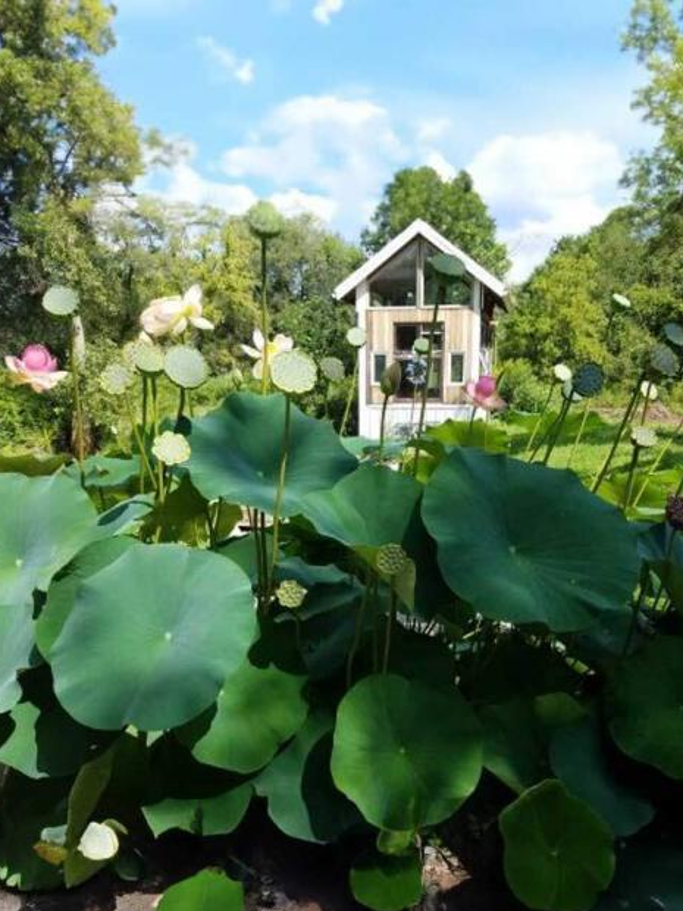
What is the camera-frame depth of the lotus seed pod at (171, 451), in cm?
121.9
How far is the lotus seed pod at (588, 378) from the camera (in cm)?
146.4
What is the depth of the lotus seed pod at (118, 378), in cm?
139.7
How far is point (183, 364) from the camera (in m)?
1.27
